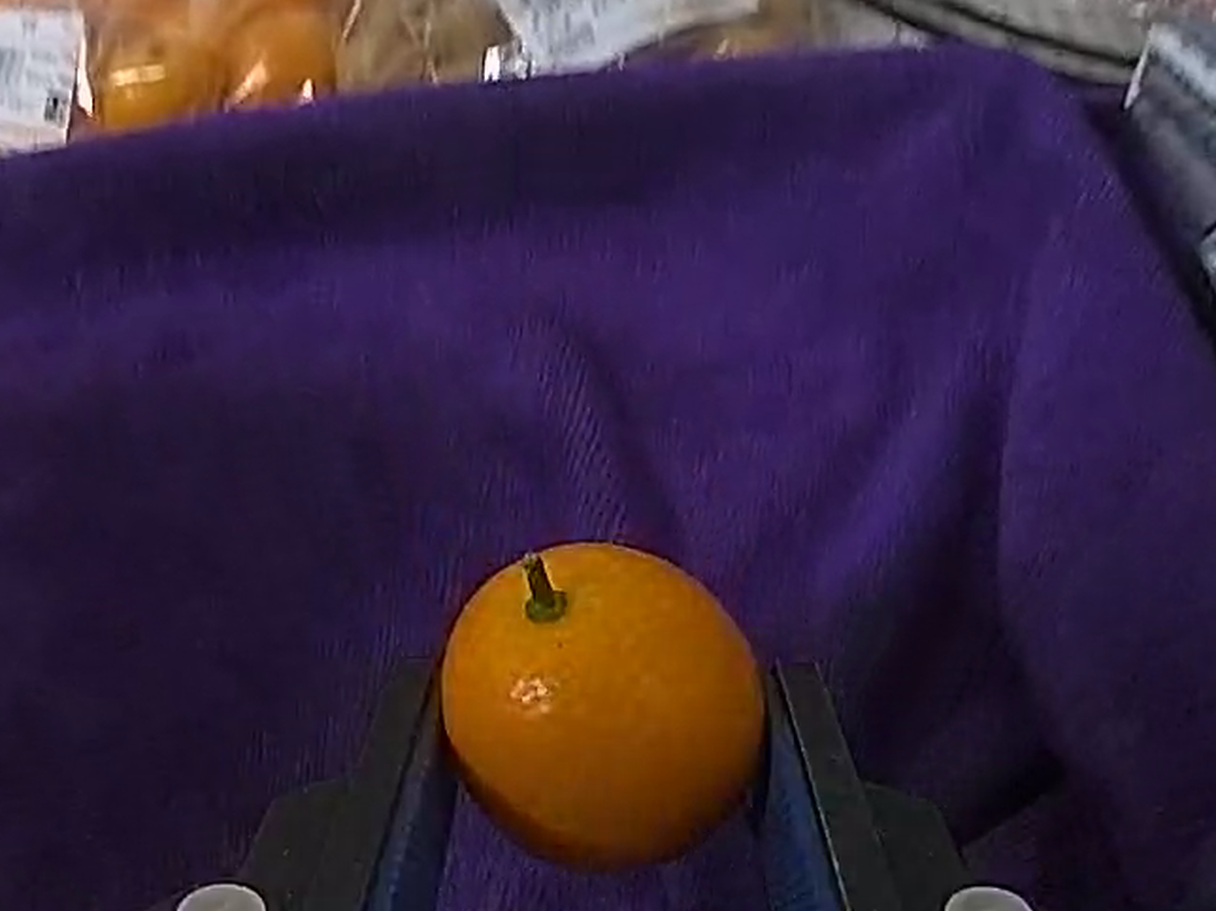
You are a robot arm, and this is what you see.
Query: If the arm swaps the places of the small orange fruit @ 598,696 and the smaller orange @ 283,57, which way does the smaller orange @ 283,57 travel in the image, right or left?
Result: Right
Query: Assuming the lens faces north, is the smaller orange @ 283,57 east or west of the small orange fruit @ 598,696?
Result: West
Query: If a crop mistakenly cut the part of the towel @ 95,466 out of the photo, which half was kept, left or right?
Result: Right
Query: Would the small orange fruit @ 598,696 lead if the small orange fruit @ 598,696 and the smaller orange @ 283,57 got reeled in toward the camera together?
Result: Yes
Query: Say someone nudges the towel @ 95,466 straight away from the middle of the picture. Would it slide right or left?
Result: Left
